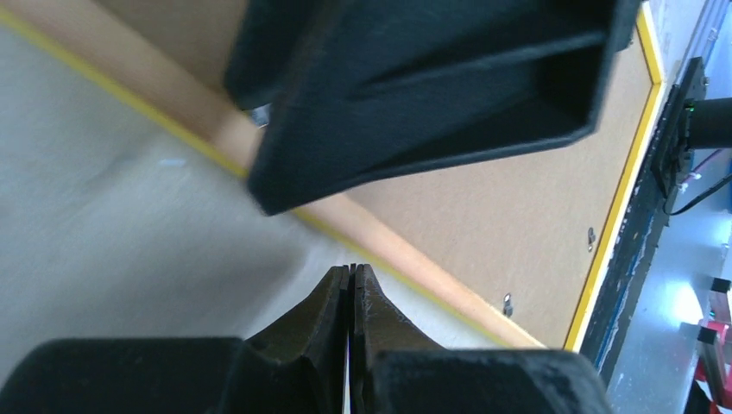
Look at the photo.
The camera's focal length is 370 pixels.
Along the camera's viewing axis, point (103,159) is 11 centimeters out.
Seen from the camera, point (375,292) lies at a depth of 11 centimeters.
Checking point (260,213) against point (676,59), the one with less depth is point (260,213).
The picture puts point (704,117) at a depth of 46 centimeters.
As far as I can tell, point (266,141) is 7 centimeters from the camera.
In this image, the depth of point (410,138) is roughly 8 centimeters.
Taking depth into account, point (410,138) and point (103,159) are 10 centimeters apart.
